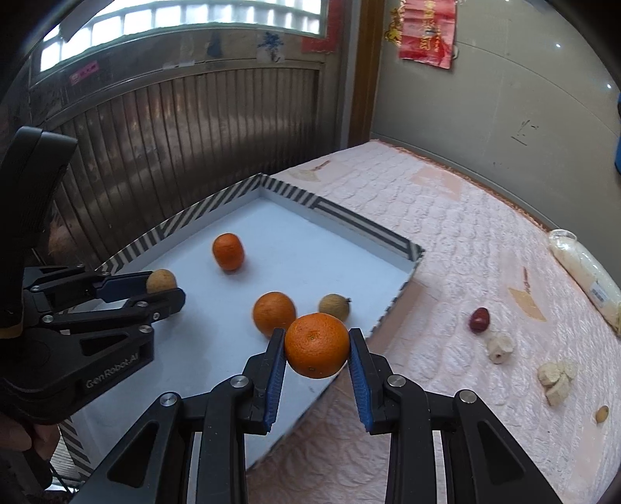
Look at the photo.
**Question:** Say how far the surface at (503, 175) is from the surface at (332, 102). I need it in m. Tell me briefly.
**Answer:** Straight line: 0.532 meters.

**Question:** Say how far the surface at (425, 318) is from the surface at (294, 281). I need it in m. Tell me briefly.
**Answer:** Straight line: 0.122 meters.

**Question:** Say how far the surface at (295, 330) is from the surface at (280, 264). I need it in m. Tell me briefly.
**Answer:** Straight line: 0.125 meters.

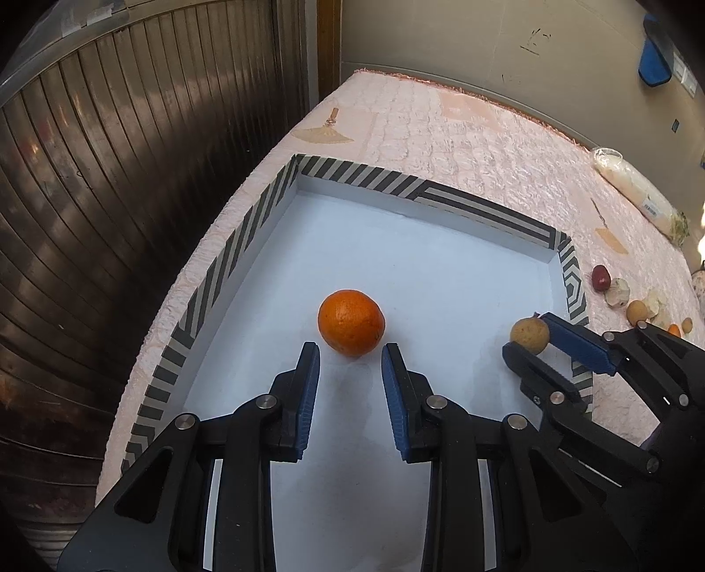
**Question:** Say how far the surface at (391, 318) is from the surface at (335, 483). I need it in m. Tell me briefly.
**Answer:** Straight line: 0.097 meters.

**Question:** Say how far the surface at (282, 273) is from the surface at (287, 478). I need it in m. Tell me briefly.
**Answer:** Straight line: 0.121 meters.

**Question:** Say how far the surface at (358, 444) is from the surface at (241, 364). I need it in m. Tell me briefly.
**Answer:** Straight line: 0.075 meters.

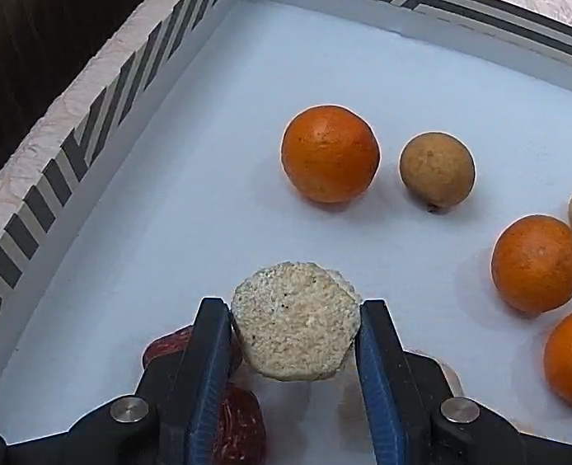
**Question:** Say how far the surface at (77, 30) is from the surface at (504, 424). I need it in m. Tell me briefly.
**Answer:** Straight line: 0.452 meters.

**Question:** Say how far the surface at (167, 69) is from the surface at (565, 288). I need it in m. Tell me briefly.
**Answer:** Straight line: 0.170 meters.

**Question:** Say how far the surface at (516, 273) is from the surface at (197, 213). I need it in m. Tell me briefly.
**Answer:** Straight line: 0.109 meters.

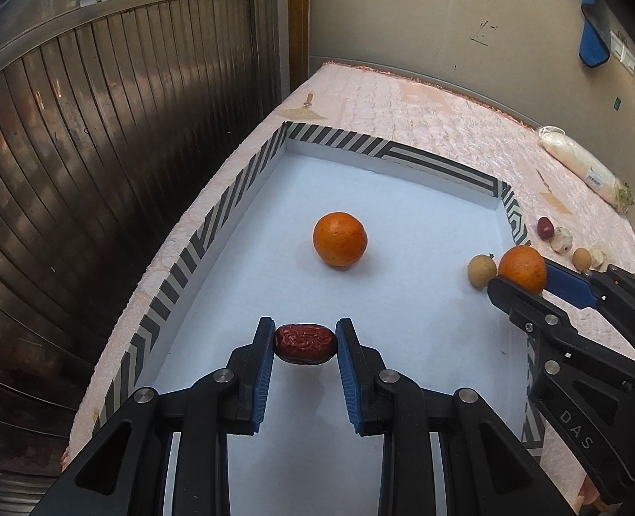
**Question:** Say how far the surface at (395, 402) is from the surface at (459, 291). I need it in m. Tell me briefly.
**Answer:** Straight line: 0.130 meters.

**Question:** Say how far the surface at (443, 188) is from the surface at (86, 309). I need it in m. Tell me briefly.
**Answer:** Straight line: 0.412 meters.

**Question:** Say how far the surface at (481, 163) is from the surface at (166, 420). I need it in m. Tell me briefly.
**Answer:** Straight line: 0.378 meters.

